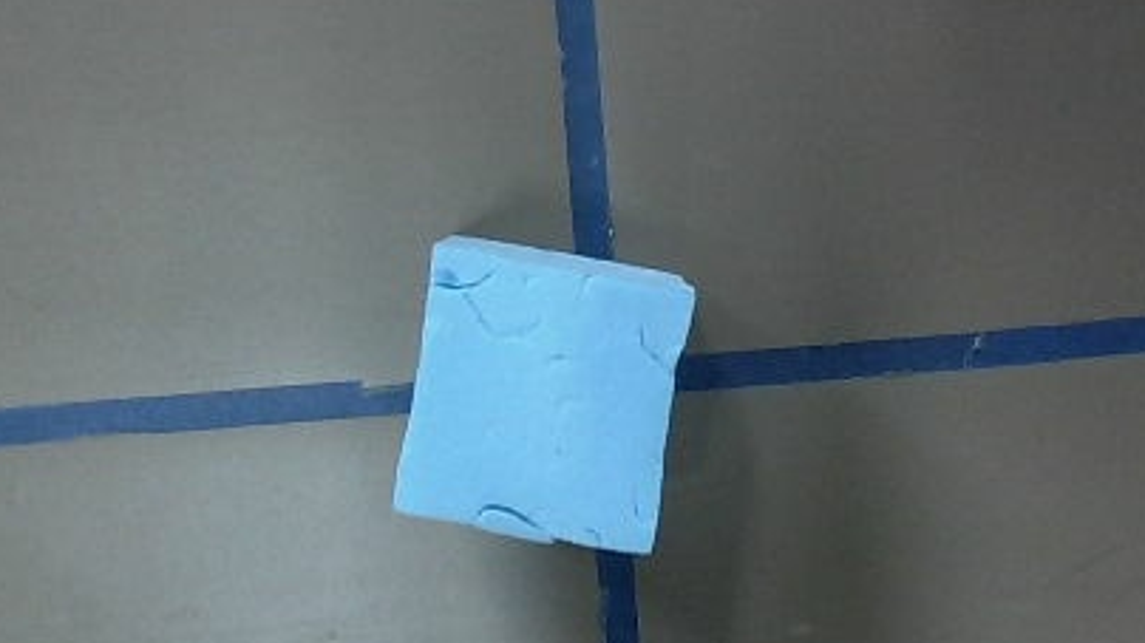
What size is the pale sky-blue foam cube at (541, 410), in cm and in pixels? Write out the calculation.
Physical span ~ 6.4 cm
Opposite edges: (521, 535), (567, 256)
Span in the image = sqrt((567 - 521)**2 + (535 - 256)**2) = 283 px
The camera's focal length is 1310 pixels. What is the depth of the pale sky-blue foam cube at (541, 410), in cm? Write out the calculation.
Depth = focal length * physical span / span in the image = 1310 * 6.4 / 283 = 29.6 cm
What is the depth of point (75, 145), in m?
0.34
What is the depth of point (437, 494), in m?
0.29
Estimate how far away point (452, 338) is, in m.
0.29
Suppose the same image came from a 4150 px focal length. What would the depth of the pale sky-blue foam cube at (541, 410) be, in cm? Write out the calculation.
Depth = focal length * physical span / span in the image = 4150 * 6.4 / 283 = 93.9 cm
